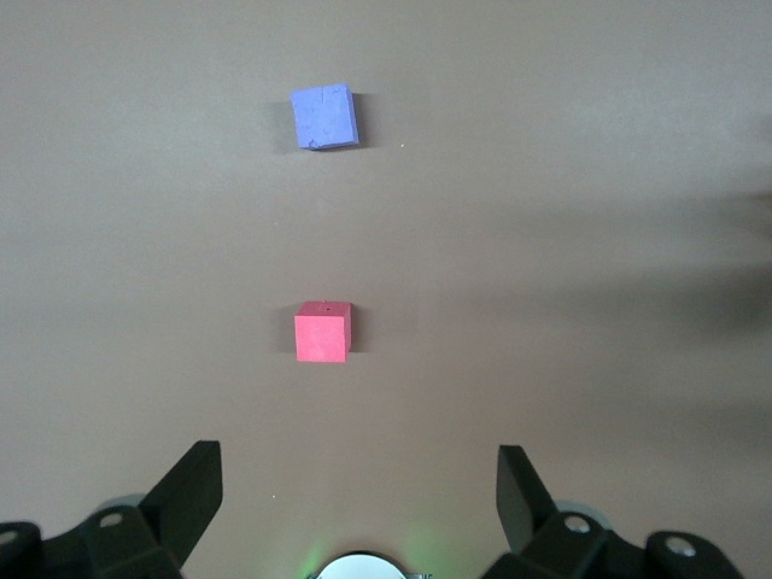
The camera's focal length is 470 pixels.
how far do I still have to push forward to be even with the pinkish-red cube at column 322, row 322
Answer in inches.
15.5 inches
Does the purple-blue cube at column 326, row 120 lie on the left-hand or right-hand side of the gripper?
Left
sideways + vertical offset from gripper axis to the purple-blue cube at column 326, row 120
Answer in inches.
Left by 2.3 inches; up by 8.6 inches
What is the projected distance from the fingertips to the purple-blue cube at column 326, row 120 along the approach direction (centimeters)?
35.4 centimeters
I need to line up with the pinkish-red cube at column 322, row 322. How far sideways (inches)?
Left by 2.8 inches
